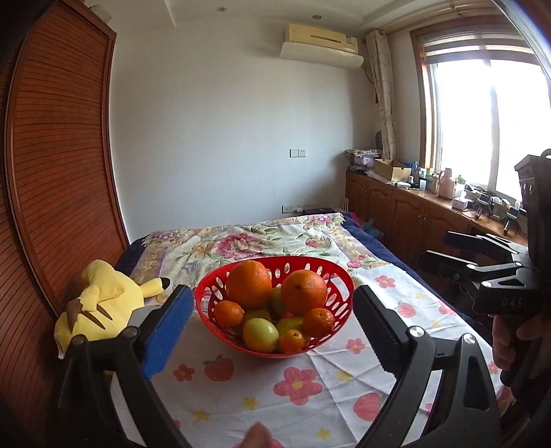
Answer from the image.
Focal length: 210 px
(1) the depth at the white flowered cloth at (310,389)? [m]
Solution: Roughly 0.236 m.
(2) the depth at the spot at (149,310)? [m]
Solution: Roughly 0.375 m.
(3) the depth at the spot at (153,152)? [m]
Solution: Roughly 1.737 m.
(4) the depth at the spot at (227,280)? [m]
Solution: Roughly 0.342 m.
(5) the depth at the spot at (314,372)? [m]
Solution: Roughly 0.266 m.
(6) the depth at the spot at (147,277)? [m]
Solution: Roughly 0.826 m.
